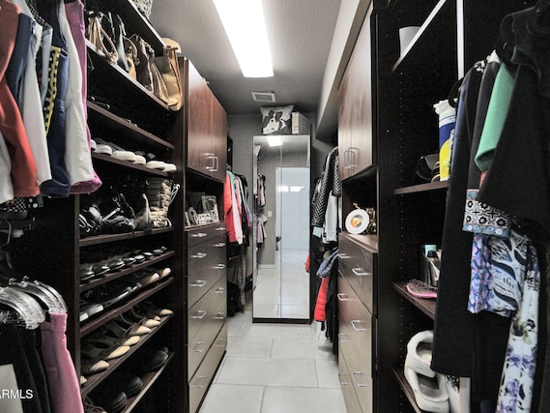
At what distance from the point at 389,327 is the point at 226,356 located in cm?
179

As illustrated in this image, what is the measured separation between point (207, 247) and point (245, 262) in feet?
4.53

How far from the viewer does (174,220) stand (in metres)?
1.65

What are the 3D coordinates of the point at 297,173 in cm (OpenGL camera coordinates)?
(25, 38, -334)

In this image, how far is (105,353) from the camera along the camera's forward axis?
3.80 ft

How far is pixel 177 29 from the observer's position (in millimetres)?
2004

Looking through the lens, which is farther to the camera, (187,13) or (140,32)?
(187,13)

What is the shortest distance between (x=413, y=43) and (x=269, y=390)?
217 centimetres

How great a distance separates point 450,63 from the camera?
3.64 feet

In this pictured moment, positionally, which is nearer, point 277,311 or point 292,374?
point 292,374

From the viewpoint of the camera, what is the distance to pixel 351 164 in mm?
1658

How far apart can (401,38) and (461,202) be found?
0.83 meters

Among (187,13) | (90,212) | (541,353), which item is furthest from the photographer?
(187,13)

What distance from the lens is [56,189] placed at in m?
0.73

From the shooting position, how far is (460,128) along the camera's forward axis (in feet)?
2.14

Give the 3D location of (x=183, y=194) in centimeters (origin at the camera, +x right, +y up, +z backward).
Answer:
(-52, 7, -163)

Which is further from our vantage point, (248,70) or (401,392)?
(248,70)

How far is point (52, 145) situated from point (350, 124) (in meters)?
1.40

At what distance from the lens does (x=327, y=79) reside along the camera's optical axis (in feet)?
8.02

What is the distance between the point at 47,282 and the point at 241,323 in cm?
261

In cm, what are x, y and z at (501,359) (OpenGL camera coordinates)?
(45, -30, -58)

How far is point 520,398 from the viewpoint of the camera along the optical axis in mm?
517

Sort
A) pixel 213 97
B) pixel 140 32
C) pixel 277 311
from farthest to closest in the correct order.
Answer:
1. pixel 277 311
2. pixel 213 97
3. pixel 140 32
